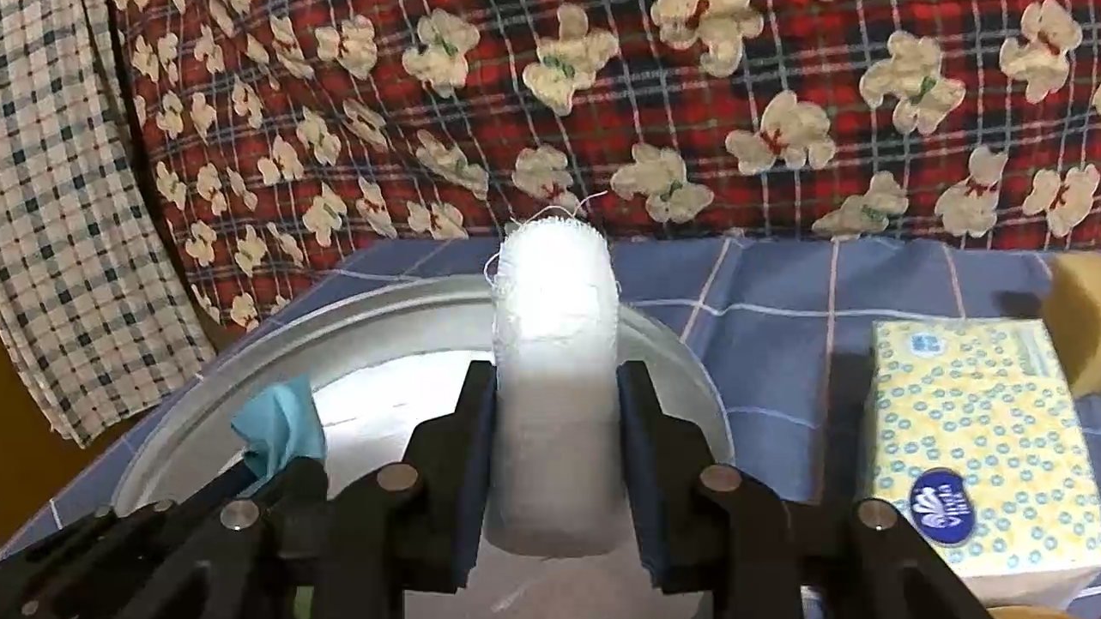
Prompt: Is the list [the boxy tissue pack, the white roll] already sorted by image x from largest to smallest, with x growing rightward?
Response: yes

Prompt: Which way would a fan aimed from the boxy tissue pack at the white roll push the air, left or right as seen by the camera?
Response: left

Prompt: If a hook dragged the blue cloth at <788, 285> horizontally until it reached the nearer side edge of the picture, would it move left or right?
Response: right

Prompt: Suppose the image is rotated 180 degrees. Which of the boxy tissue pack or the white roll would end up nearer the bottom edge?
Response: the white roll

